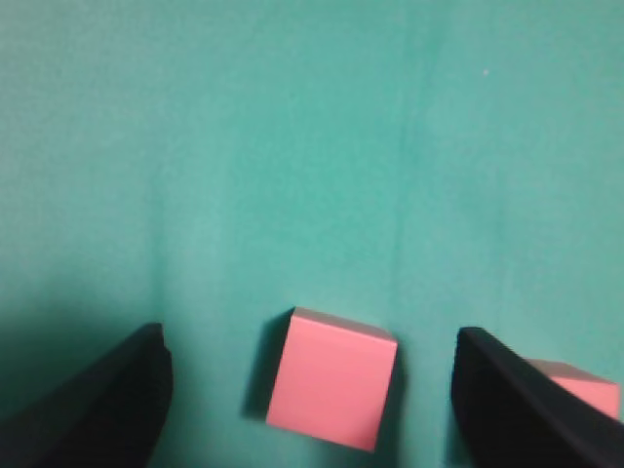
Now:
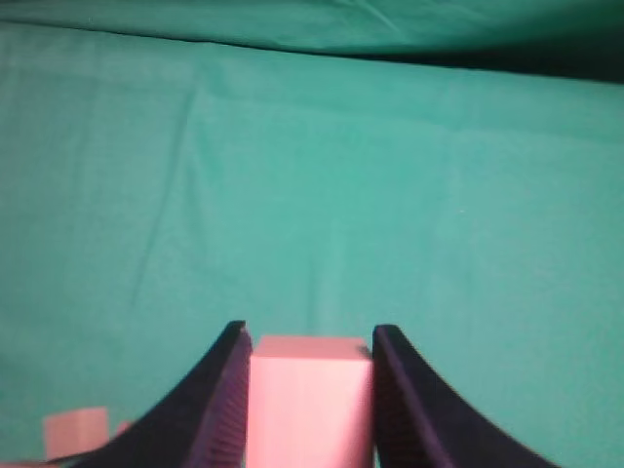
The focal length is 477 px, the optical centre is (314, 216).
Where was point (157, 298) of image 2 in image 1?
out of view
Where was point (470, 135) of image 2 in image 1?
out of view
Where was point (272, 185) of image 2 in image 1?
[48, 22]
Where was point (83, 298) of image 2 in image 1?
out of view
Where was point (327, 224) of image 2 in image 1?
[182, 110]
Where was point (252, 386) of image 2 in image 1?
moved
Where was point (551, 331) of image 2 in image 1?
out of view
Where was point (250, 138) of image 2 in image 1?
out of view
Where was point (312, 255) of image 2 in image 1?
[154, 181]
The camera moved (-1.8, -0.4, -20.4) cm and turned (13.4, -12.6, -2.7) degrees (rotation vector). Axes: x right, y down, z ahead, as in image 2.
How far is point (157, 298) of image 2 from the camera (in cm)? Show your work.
In image 1: out of view, so can't triangulate
Depth ~ 39.9 cm
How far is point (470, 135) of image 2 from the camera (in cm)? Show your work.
In image 1: out of view, so can't triangulate
Depth ~ 39.5 cm
